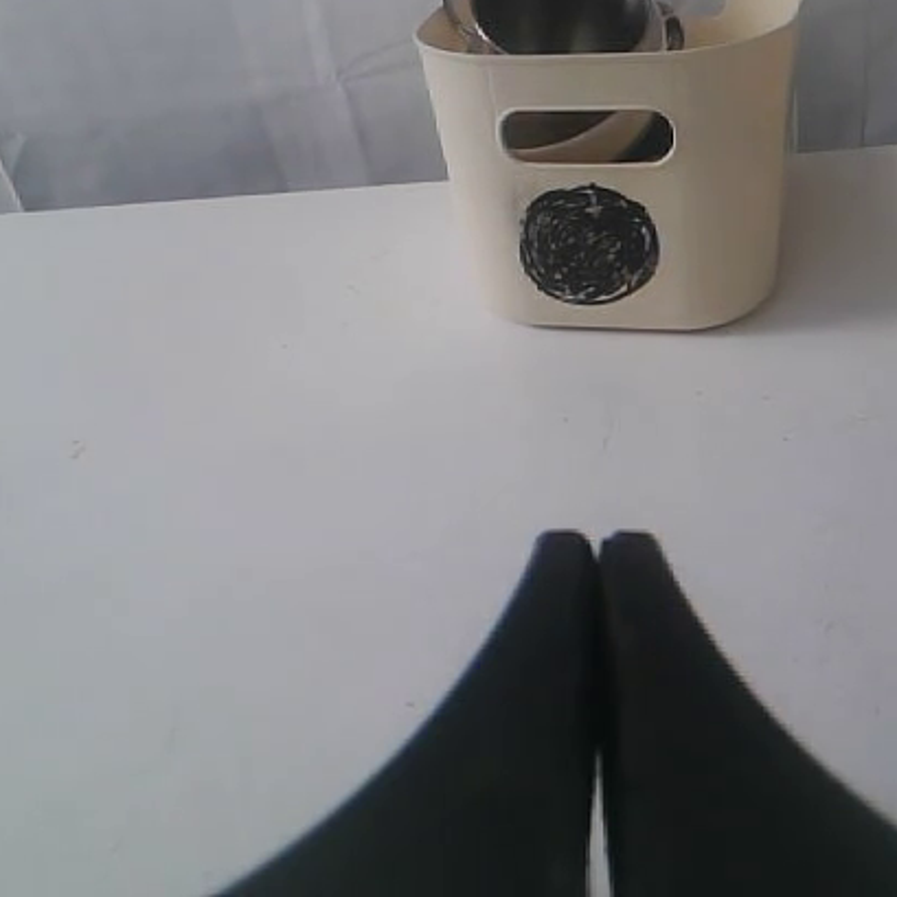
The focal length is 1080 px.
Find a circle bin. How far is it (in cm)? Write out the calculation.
Position in the image: (665, 244)
Edges: (439, 130), (786, 130)
Size in the image = 786 − 439 = 347 px
Actual size ≈ 15.7 cm
Distance from the camera = focal length × actual size ÷ size in the image = 1080 × 15.7 ÷ 347 = 48.9 cm
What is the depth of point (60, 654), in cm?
37.3
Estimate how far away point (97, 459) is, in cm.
47.8
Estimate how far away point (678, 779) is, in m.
0.07
